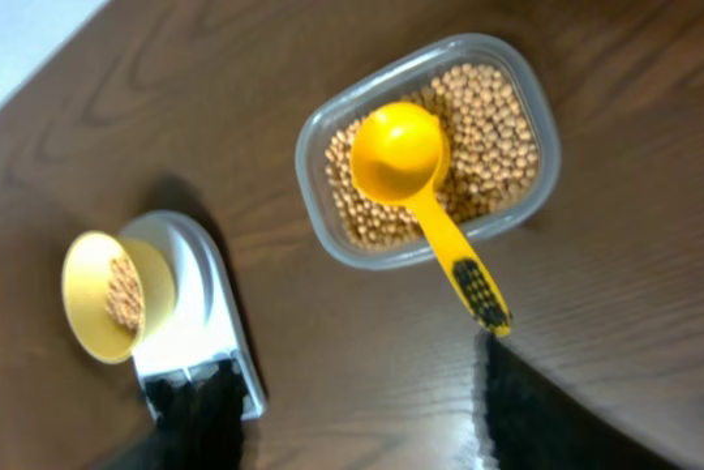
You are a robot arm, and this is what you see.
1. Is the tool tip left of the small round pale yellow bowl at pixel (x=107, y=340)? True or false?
False
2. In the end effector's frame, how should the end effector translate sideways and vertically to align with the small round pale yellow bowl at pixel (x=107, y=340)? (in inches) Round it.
9 in to the left; 8 in down
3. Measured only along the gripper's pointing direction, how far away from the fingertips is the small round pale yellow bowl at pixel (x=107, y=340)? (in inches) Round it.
10 in
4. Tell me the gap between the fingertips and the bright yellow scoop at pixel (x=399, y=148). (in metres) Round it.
0.21 m
